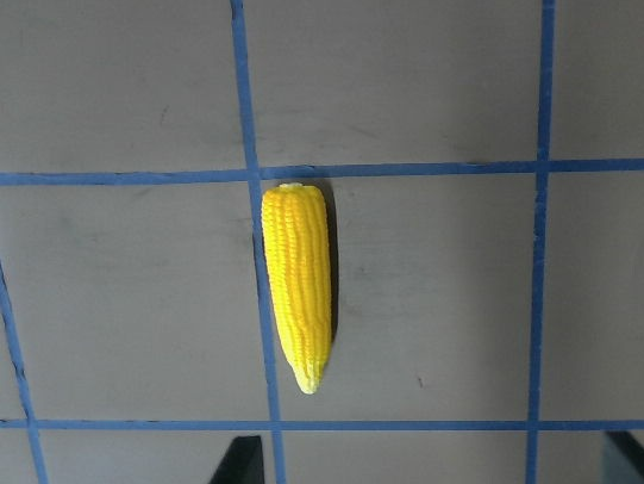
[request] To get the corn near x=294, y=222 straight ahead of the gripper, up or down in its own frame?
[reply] up
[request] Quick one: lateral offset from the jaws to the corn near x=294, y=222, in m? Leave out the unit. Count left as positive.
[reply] 0.081
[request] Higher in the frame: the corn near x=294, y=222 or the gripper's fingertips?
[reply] the corn near x=294, y=222
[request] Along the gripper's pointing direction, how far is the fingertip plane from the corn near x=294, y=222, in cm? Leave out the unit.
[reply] 26.9
